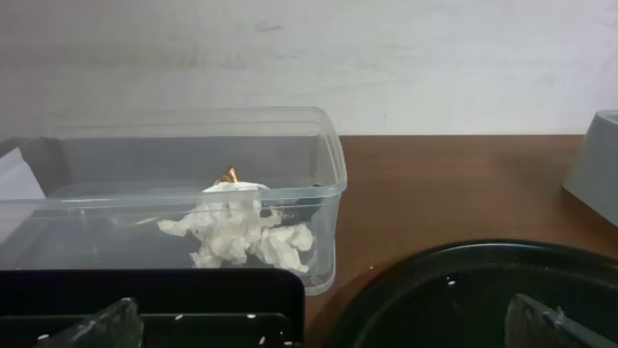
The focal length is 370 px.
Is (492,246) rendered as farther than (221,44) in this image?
No

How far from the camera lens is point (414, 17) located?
21.28 inches

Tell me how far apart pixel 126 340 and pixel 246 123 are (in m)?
0.37

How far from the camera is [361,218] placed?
0.42m

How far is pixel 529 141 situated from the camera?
613 millimetres

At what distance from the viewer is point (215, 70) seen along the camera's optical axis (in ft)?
1.87

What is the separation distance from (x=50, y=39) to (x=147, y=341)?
476mm

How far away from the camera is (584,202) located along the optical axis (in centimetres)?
44.7

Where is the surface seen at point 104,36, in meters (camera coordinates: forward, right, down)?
(0.542, -0.288, -0.195)

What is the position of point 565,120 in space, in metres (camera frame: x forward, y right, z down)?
(0.620, 0.445, -0.092)

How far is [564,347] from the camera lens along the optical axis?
2.73 inches

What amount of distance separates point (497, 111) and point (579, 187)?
0.655 ft

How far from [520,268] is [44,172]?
1.718 ft

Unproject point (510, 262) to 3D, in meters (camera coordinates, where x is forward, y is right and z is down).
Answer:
(0.341, 0.193, 0.085)

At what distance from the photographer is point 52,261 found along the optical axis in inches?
11.86

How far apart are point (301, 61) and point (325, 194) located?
0.35m

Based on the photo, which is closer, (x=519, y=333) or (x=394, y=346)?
(x=519, y=333)

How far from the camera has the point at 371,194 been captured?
467 mm

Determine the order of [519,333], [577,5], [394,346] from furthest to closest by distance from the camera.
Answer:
[577,5]
[394,346]
[519,333]

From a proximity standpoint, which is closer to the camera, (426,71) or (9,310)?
(9,310)

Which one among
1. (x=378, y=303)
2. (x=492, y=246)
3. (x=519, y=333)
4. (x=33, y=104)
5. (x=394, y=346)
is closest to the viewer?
(x=519, y=333)

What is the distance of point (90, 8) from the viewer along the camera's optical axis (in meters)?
0.53

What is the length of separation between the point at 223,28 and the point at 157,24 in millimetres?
92
